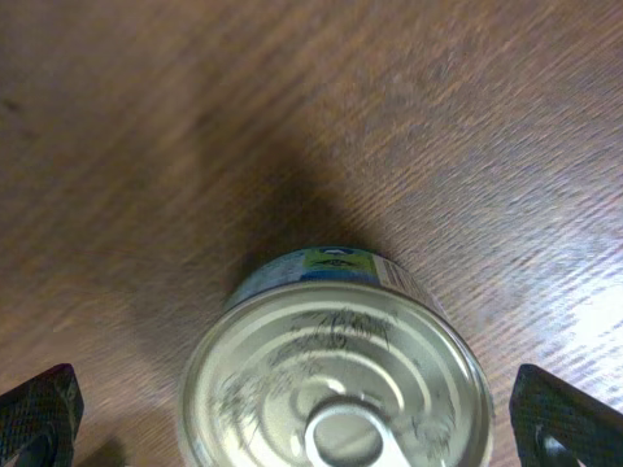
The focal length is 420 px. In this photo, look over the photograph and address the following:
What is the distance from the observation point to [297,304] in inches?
3.68

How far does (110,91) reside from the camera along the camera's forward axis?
11.9 cm

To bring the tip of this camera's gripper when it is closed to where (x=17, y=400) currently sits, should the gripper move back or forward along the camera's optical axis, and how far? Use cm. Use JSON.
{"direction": "back", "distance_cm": 2.1}

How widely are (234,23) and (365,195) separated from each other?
0.195 feet

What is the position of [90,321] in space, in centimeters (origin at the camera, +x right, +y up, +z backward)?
(-7.3, -2.9, -13.7)

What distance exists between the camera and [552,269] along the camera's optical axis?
0.409 ft

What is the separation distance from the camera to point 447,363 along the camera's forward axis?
0.095m

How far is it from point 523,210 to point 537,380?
0.052 metres

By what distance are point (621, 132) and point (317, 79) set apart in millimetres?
83

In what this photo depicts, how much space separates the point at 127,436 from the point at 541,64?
17.5cm

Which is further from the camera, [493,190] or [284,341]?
[493,190]

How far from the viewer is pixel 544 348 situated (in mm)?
131

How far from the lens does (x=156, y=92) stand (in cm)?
11.8

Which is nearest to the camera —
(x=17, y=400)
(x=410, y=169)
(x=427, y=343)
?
(x=17, y=400)

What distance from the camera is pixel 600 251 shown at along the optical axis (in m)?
0.123

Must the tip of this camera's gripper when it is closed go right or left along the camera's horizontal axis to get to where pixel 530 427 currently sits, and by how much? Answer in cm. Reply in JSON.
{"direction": "right", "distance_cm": 4.9}

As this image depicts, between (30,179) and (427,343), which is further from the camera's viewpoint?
(30,179)

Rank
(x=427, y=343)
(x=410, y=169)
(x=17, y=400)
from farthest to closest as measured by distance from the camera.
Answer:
(x=410, y=169) > (x=427, y=343) > (x=17, y=400)

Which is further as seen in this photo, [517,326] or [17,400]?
[517,326]

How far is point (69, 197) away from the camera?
127 mm

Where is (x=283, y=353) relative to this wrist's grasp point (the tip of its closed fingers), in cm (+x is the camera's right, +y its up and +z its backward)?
(-0.3, 0.7, -0.3)

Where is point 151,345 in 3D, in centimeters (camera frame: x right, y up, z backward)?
(-5.3, -3.7, -13.8)

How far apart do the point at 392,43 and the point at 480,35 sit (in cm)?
2.3

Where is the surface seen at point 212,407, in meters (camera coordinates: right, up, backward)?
(-0.024, -0.042, -0.101)

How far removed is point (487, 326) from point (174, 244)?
9.9 cm

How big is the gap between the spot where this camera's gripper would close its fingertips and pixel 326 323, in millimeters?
16

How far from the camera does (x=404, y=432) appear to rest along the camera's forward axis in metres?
0.099
